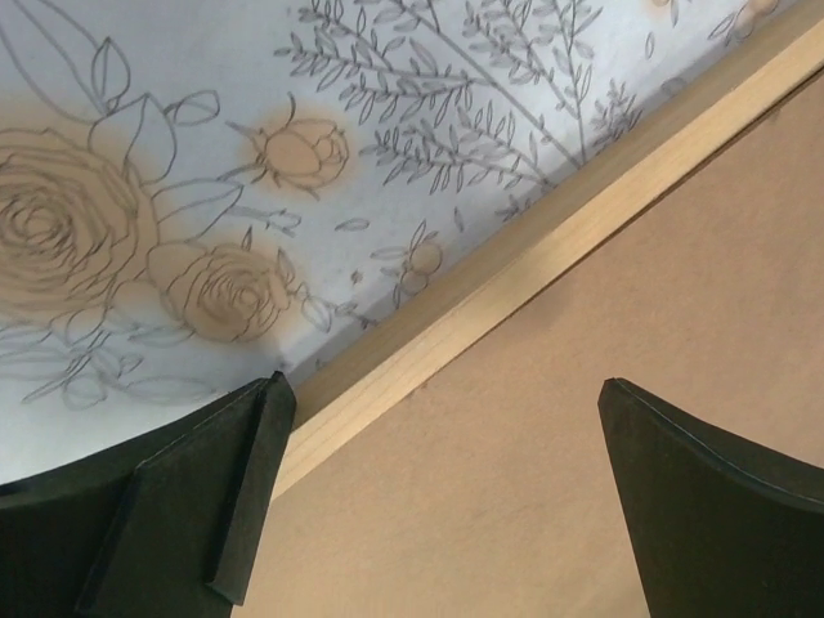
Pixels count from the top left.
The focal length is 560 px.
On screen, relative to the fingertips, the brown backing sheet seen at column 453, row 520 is lower.
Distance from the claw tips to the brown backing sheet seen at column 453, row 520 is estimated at 8 centimetres.
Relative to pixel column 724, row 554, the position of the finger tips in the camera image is higher.
